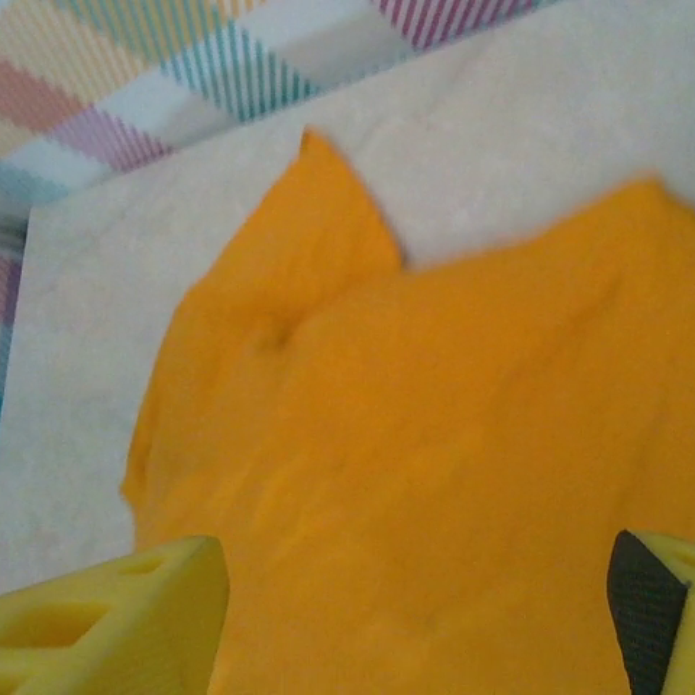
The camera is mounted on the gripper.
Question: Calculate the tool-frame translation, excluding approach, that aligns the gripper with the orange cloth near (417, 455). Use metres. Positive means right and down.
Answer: (0.003, 0.124)

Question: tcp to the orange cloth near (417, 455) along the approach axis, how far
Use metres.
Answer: 0.195

